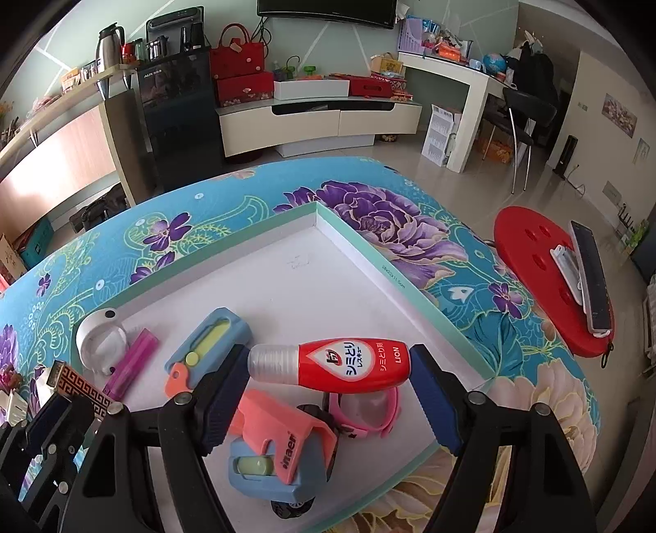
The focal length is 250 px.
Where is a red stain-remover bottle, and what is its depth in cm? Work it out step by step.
Location: (333, 365)
Opposite edges: (329, 339), (329, 392)
Apparent span = 392 - 339 = 53 px
Physical span ≈ 2.4 cm
Distance = focal length * physical span / apparent span = 250 * 2.4 / 53 = 11.3 cm
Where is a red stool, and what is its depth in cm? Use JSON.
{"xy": [525, 235], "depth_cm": 30.4}
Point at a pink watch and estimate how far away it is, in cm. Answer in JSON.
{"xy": [358, 430], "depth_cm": 13.4}
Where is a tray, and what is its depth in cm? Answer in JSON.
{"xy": [297, 274], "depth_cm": 22.8}
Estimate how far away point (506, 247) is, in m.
0.282
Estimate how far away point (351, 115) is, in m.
1.207
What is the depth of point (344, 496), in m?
0.117
